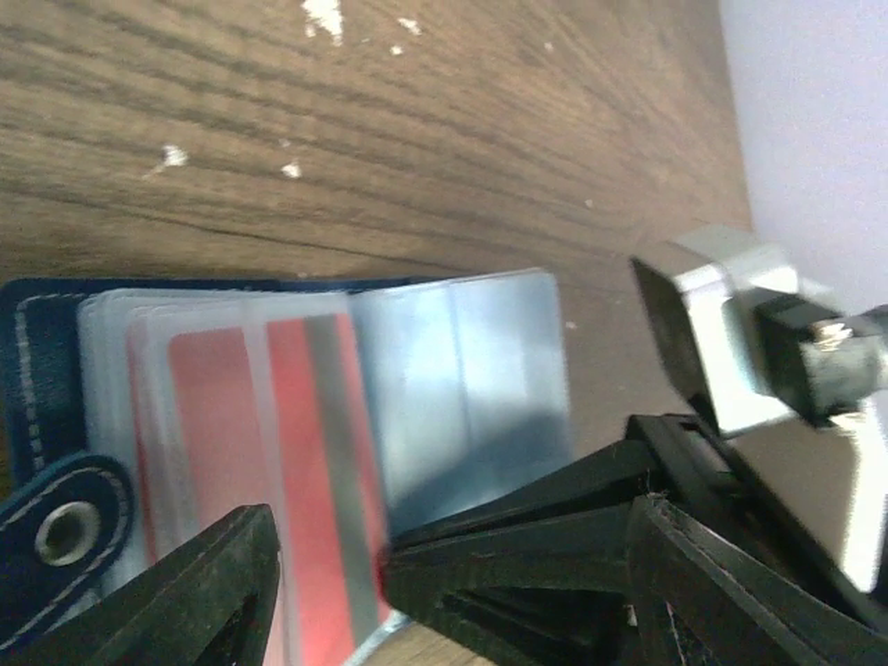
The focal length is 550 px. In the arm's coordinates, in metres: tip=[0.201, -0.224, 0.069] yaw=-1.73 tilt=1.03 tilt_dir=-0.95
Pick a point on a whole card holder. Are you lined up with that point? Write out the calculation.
Whole card holder: at (42, 347)
Where the gripper would land if it went straight down: (293, 517)
Gap right in the image ~ -0.051 m
Gap up in the image ~ 0.034 m
Image right, in the arm's axes = (cos(yaw), sin(yaw)) = (cos(-1.73), sin(-1.73)) = (-0.159, -0.987)
Image up, in the arm's axes = (-sin(yaw), cos(yaw)) = (0.987, -0.159)
Move = gap right * image right + gap up * image up = -0.051 * (-0.159, -0.987) + 0.034 * (0.987, -0.159) = (0.042, 0.045) m
Target = tip + move = (0.201, -0.224) + (0.042, 0.045) = (0.243, -0.179) m
Distance to move = sqrt(0.042**2 + 0.045**2) = 0.062 m
Lined up (within 0.02 m)? 0.062 >= 0.02, so no
